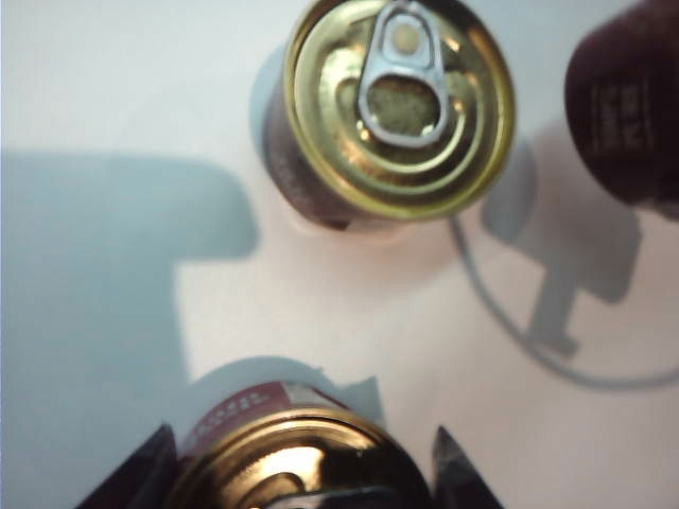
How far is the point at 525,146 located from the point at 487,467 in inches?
4.00

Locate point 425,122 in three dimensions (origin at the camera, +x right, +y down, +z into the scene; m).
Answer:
(0.017, -0.029, 0.106)

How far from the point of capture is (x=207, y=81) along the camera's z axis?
12.6cm

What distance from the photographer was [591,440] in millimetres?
161

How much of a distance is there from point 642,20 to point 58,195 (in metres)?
0.133

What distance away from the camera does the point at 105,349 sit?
4.60 inches

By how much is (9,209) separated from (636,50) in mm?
141

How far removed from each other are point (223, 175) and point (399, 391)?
0.257 feet

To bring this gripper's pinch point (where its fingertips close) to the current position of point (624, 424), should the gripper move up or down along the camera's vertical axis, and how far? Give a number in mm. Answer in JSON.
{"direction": "down", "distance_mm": 20}

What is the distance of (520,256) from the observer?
0.507 feet

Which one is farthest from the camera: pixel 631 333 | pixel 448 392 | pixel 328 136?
pixel 631 333

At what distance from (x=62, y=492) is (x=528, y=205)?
5.95 inches

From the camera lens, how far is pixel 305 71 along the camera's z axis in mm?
98

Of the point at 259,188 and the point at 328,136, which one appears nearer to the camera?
the point at 328,136

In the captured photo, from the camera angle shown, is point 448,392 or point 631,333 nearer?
point 448,392

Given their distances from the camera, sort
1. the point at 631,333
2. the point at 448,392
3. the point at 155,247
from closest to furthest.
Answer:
the point at 155,247
the point at 448,392
the point at 631,333

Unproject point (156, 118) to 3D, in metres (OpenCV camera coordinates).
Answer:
(-0.048, -0.035, 0.122)

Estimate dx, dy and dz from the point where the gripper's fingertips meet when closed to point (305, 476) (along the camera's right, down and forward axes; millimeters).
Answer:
(1, 3, -5)

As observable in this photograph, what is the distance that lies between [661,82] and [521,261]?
0.071 m

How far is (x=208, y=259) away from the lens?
0.410ft

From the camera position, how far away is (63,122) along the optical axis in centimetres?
11.5

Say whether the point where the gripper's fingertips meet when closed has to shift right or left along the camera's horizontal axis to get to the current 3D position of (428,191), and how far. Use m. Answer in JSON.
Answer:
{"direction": "right", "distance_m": 0.027}

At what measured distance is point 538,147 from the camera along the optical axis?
15.8 centimetres

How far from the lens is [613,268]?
0.544ft

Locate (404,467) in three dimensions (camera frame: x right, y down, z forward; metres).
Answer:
(0.011, 0.042, 0.095)

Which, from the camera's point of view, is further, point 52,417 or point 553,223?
point 553,223

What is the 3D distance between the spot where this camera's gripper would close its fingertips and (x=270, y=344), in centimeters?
3.9
